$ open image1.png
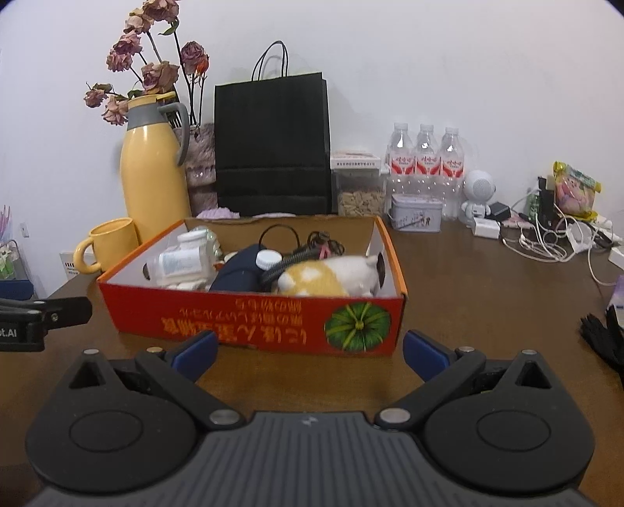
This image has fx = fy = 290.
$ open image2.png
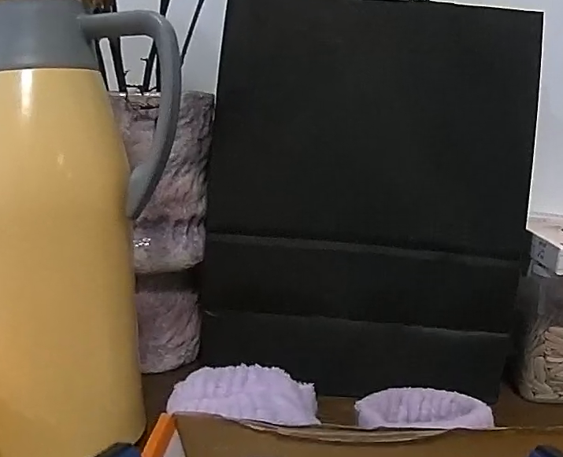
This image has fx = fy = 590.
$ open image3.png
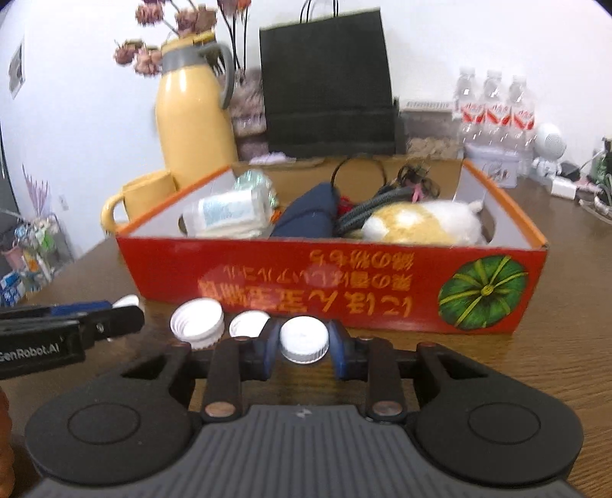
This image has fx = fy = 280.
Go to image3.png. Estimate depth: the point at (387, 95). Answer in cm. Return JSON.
{"result_cm": 42.6}
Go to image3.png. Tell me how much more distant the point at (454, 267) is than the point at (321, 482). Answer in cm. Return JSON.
{"result_cm": 10.6}
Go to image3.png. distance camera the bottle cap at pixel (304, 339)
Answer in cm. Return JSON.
{"result_cm": 11.7}
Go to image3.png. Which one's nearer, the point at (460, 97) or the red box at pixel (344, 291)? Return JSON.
{"result": "red box at pixel (344, 291)"}
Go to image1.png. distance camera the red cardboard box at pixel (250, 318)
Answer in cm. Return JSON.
{"result_cm": 24.8}
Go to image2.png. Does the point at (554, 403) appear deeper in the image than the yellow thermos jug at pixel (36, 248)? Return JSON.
{"result": true}
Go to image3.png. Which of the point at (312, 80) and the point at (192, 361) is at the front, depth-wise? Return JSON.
{"result": "point at (192, 361)"}
